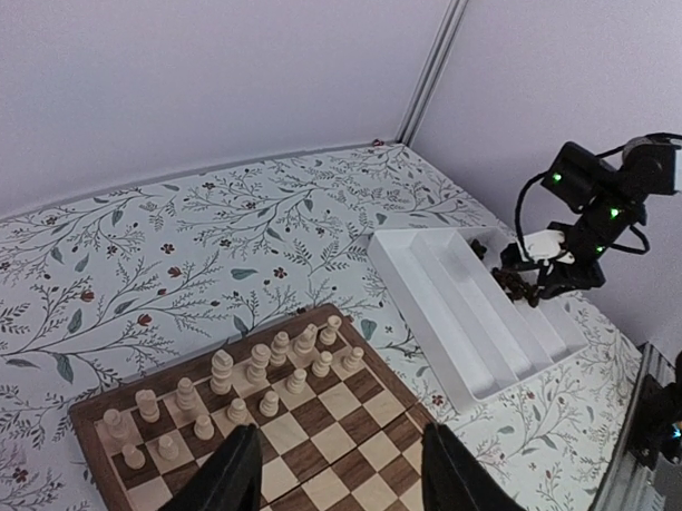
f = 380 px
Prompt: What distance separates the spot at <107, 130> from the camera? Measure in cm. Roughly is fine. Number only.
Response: 43

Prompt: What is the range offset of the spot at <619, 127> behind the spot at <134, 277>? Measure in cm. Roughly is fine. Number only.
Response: 15

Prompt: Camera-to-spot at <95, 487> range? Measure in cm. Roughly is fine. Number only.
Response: 22

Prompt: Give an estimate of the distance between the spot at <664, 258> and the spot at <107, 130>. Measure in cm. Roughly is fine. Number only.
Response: 95

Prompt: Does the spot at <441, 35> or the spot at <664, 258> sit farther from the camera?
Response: spot at <441, 35>

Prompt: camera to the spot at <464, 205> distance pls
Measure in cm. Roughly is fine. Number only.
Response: 72

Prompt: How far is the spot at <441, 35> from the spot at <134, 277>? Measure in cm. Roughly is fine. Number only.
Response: 76

